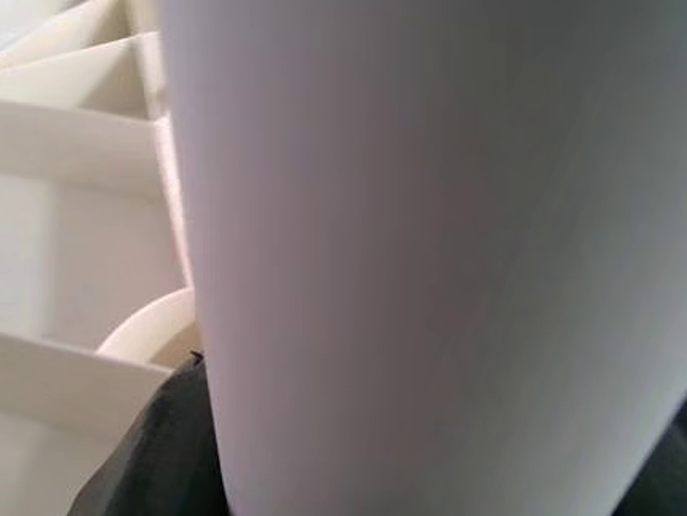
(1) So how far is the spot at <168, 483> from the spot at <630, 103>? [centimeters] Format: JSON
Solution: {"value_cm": 5}
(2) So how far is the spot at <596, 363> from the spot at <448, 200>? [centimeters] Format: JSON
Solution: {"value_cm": 2}
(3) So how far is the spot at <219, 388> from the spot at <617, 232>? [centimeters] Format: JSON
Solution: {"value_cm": 3}
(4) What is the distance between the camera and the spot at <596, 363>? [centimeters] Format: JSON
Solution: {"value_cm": 5}
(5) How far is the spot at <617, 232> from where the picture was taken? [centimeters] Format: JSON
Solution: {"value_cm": 4}
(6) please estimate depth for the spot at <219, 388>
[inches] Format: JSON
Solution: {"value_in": 2}
